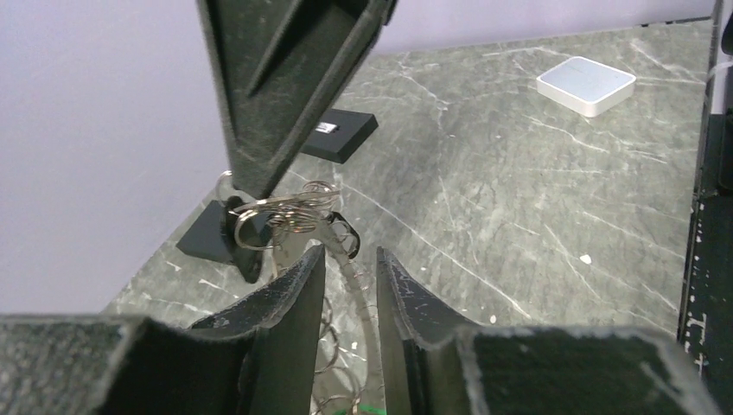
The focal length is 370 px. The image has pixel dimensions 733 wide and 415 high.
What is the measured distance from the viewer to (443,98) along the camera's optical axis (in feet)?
2.039

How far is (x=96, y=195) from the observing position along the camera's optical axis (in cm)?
57.4

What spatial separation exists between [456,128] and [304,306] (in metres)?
0.505

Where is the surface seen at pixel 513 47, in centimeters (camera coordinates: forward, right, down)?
(64.7, 25.8, -28.3)

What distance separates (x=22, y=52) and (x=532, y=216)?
0.676 metres

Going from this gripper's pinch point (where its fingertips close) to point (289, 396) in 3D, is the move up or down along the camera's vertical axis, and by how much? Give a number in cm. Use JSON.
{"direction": "down", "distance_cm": 2.4}

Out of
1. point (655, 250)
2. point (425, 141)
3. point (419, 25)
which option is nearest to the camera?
point (655, 250)

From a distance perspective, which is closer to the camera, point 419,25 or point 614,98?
point 614,98

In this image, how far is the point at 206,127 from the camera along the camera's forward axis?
69.9 centimetres

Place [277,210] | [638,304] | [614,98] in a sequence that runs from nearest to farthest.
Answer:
[277,210], [638,304], [614,98]

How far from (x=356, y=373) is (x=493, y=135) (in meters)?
0.357

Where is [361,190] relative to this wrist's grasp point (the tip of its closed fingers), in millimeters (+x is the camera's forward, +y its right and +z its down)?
(397, 1, -46)

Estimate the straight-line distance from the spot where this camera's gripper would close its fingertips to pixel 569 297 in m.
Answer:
0.276

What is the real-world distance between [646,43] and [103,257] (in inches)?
34.68

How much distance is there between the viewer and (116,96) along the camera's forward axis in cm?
57.6

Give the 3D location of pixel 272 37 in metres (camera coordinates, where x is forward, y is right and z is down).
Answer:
(0.129, -0.032, -0.060)

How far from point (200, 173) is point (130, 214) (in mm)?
139

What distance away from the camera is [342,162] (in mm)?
608

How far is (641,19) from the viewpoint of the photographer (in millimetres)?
595

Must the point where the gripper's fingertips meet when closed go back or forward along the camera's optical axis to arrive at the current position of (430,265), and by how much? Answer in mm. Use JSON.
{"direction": "forward", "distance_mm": 267}

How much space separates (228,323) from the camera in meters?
0.074

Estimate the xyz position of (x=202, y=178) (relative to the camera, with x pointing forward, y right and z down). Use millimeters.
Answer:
(707, -309, -60)

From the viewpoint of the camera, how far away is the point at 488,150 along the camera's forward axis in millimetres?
501

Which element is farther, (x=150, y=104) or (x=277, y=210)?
(x=150, y=104)

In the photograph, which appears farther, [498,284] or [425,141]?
[425,141]

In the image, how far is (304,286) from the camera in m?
0.102

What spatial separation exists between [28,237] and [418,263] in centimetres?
54.3
